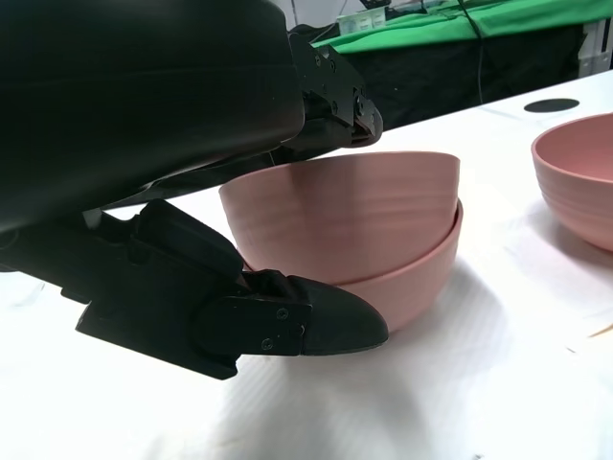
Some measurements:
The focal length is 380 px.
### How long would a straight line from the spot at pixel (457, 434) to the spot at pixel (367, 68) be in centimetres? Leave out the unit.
76.7

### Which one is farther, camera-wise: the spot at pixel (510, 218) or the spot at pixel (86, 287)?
spot at pixel (510, 218)

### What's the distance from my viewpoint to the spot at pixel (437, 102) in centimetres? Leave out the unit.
84.7

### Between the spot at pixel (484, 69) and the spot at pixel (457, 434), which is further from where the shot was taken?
spot at pixel (484, 69)

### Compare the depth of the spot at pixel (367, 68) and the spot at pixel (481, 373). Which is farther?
spot at pixel (367, 68)

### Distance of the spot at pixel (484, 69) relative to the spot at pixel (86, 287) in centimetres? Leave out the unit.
95.4

